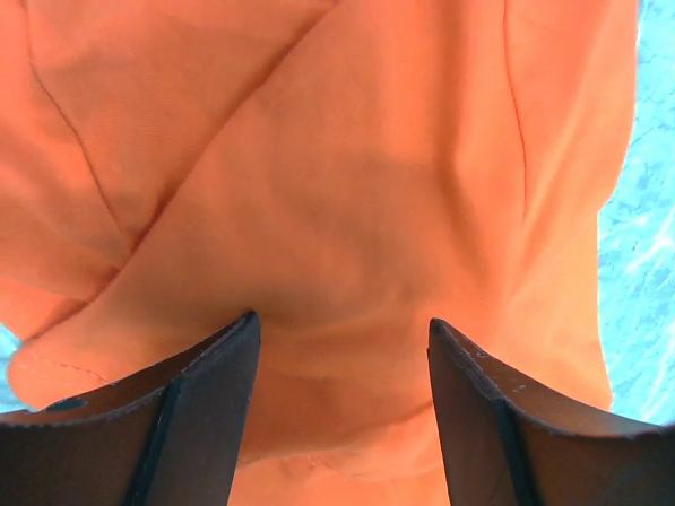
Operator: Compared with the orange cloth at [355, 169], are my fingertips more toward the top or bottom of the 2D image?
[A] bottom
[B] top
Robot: A
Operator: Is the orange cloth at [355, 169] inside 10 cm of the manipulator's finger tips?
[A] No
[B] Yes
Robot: B
